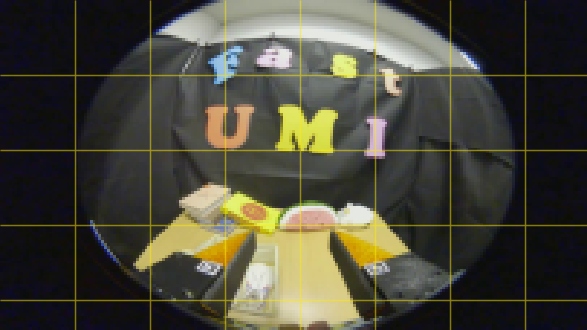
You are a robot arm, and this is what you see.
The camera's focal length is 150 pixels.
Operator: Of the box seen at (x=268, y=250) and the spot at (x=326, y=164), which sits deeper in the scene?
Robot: The spot at (x=326, y=164)
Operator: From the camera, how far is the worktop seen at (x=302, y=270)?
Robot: 34.2 cm
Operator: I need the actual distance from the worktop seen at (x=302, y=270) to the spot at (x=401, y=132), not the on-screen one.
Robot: 96.8 cm
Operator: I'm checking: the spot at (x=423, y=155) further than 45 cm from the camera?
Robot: Yes
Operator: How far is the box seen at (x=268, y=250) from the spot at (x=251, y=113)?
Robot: 78.2 cm
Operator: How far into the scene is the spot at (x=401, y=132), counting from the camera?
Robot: 73.9 cm
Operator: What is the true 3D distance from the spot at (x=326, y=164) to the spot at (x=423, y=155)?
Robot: 63.3 cm
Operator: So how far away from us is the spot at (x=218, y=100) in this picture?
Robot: 74.7 cm
